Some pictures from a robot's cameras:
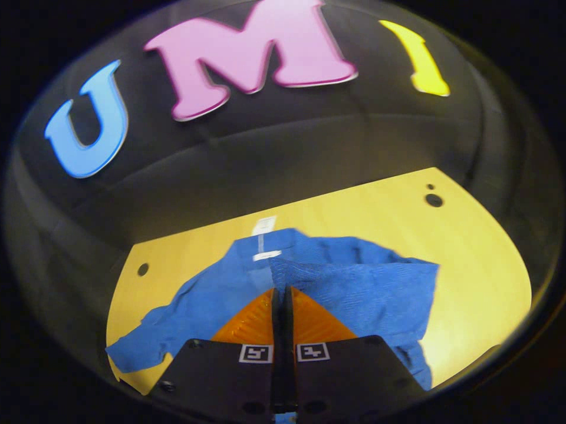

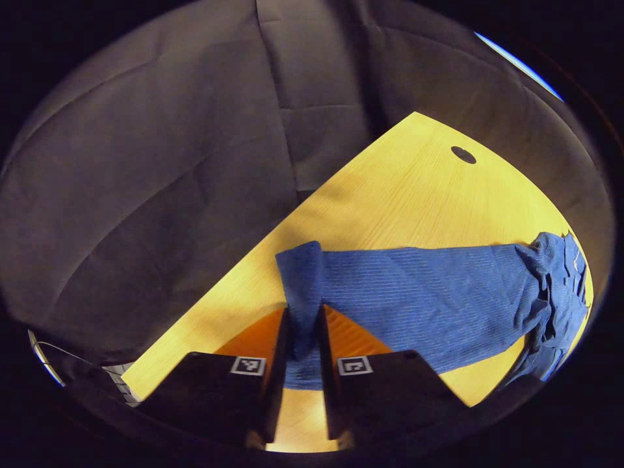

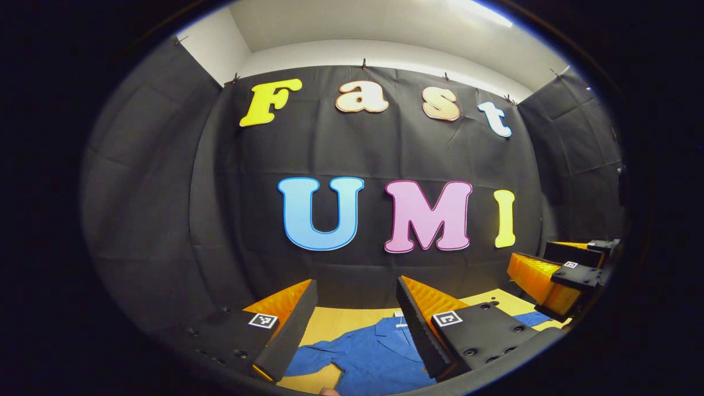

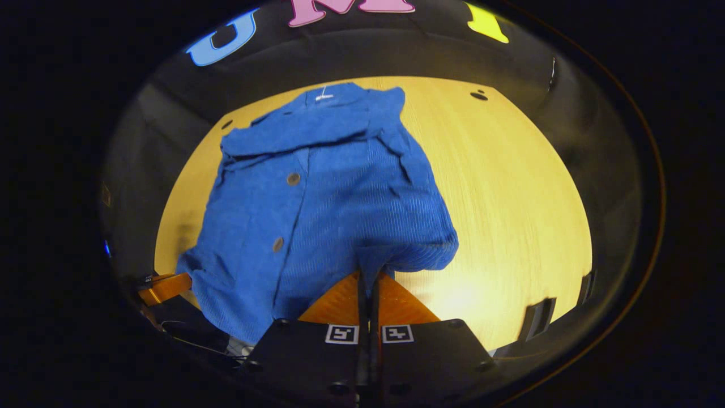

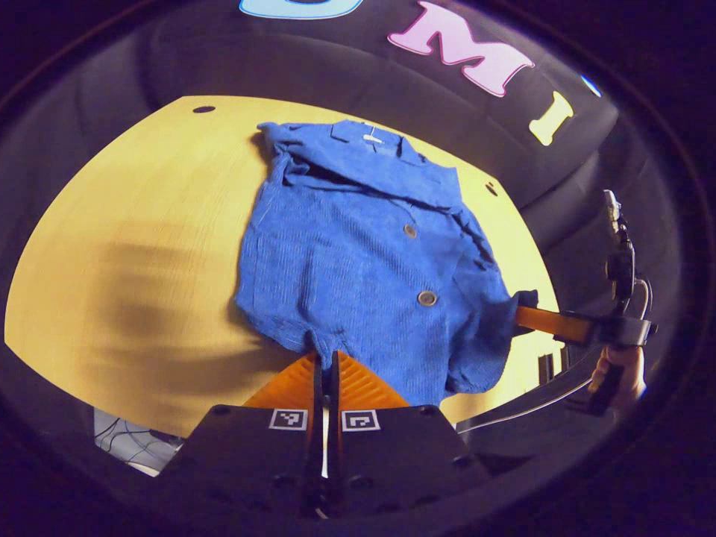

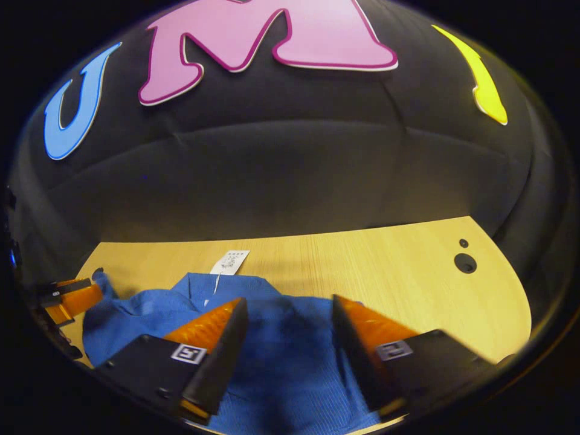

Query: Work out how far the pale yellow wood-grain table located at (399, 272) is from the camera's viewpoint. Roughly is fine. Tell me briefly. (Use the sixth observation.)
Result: Depth: 26 centimeters.
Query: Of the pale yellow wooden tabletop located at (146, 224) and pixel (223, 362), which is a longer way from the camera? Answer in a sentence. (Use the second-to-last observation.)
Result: The pale yellow wooden tabletop located at (146, 224), it's more distant.
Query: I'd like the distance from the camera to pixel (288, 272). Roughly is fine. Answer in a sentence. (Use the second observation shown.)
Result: I'd estimate 16 centimeters.
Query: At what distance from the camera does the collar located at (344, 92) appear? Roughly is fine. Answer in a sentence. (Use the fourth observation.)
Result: It's 40 centimeters away.
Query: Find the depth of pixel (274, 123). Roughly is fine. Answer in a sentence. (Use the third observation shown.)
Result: I'd estimate 70 centimeters.
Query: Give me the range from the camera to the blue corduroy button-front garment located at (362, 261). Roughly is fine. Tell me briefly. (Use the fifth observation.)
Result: Approximately 27 centimeters.
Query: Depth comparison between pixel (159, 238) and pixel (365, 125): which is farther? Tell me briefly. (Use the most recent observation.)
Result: pixel (159, 238)
